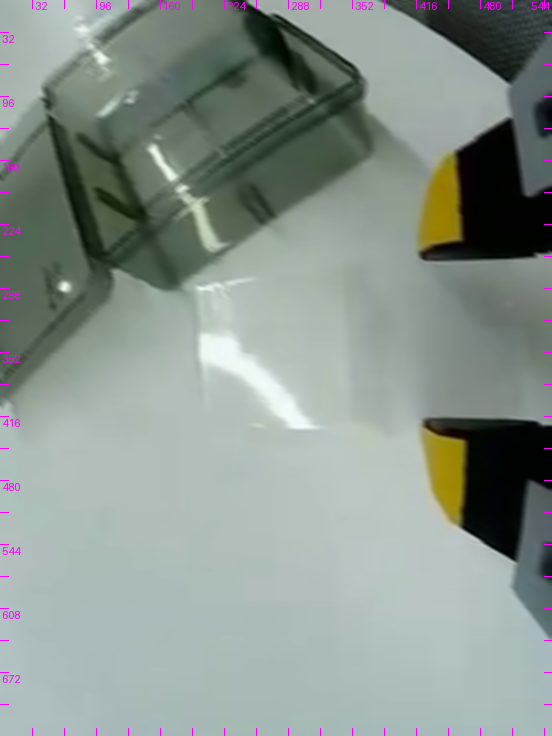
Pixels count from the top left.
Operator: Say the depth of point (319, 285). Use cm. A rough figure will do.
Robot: Looks like 15 centimetres.
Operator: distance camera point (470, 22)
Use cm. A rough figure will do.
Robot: Around 15 centimetres.
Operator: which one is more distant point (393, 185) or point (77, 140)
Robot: It would be point (77, 140).
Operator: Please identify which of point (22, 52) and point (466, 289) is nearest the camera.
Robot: Point (466, 289) is in front.
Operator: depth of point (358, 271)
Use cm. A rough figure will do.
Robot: It's about 15 centimetres away.
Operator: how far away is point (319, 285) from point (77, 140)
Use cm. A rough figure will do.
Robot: Roughly 15 centimetres in a straight line.
